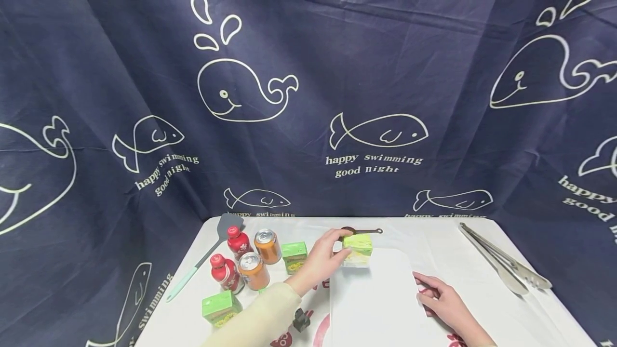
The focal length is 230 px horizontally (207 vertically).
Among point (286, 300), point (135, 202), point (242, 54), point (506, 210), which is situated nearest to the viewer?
point (286, 300)

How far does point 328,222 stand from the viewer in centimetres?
78.8

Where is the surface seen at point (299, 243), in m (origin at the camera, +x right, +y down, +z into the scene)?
(-0.009, 0.211, 0.608)

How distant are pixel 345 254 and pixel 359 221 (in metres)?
0.297

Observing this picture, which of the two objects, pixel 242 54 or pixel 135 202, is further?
pixel 135 202

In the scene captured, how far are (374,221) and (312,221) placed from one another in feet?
0.696

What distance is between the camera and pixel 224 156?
2.136 ft

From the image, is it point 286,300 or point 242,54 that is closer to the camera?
point 286,300

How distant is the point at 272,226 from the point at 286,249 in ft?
0.679

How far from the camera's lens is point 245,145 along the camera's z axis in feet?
1.976

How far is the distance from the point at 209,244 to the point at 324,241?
0.533 meters

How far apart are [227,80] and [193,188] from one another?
17.72 inches

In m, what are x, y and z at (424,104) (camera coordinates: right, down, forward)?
(0.259, -0.162, 0.484)

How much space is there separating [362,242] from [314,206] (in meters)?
0.267

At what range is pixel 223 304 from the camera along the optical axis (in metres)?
0.499

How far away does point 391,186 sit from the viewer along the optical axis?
0.686 m

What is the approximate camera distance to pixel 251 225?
811 mm

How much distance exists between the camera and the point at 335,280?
1.978 ft

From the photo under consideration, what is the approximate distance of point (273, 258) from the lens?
672mm

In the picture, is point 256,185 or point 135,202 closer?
point 135,202

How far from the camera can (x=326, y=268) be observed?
0.463m

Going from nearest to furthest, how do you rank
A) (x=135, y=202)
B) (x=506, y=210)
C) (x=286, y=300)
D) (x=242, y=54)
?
(x=286, y=300) < (x=242, y=54) < (x=135, y=202) < (x=506, y=210)

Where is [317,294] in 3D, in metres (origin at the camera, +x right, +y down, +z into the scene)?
(0.039, 0.352, 0.592)
